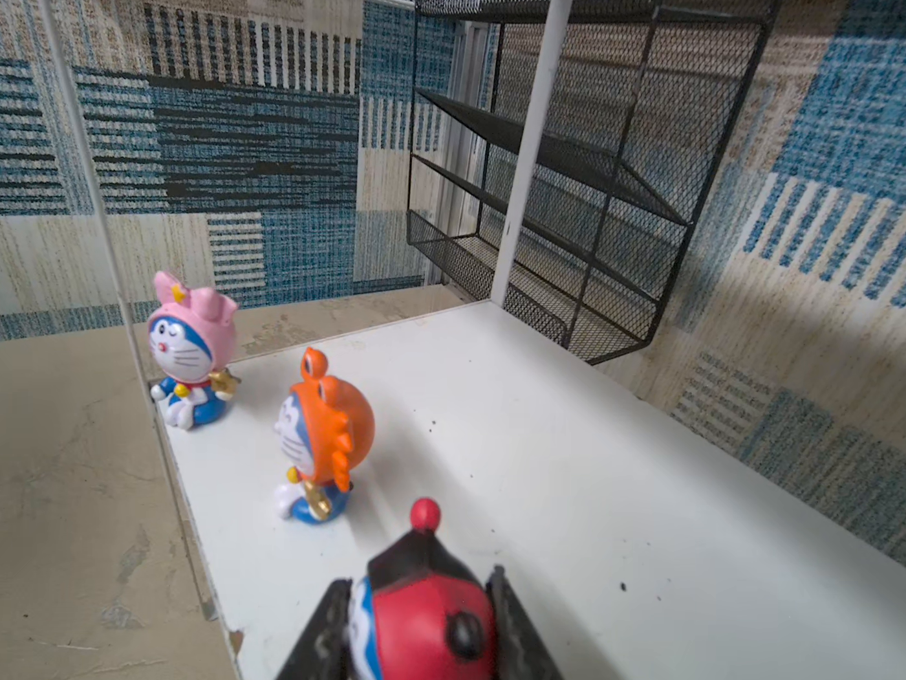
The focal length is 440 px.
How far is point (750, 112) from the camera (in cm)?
36.3
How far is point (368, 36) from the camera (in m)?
0.57
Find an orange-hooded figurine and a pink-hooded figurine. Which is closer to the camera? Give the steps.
Orange-hooded figurine: at (324, 426), depth ≈ 11.6 cm
Pink-hooded figurine: at (191, 324), depth ≈ 14.9 cm
Comparison: 11.6 < 14.9
Answer: orange-hooded figurine
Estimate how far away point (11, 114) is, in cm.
45.2
